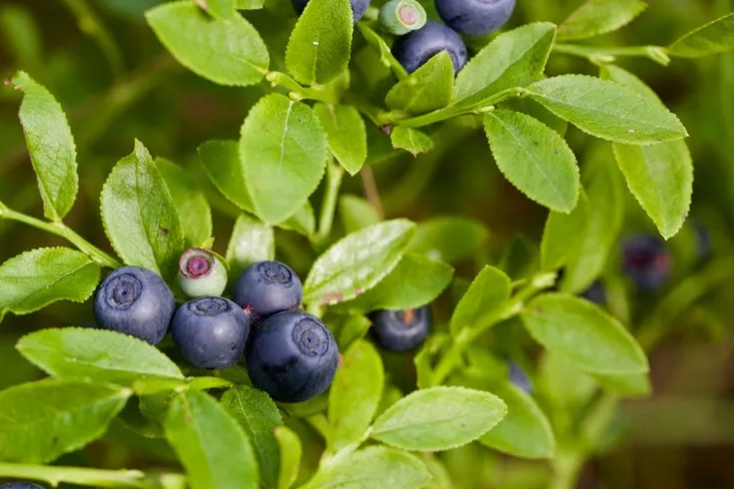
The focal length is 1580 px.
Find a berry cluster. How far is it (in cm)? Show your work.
Location: (227, 322)
Opposite edges: (103, 282), (339, 358)
Size in pixels = sqrt((339 - 103)^2 + (358 - 282)^2) = 248 px
Physical size: about 2.2 cm
Depth = focal length * physical size / size in pixels = 1580 * 2.2 / 248 = 14.0 cm
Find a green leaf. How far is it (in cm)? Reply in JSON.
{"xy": [37, 421], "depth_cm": 13.2}
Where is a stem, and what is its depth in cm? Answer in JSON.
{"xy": [8, 473], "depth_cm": 13.2}
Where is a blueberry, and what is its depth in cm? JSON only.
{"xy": [292, 356], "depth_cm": 13.8}
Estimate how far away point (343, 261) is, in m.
0.154
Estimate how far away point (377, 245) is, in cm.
15.4
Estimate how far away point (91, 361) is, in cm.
13.4
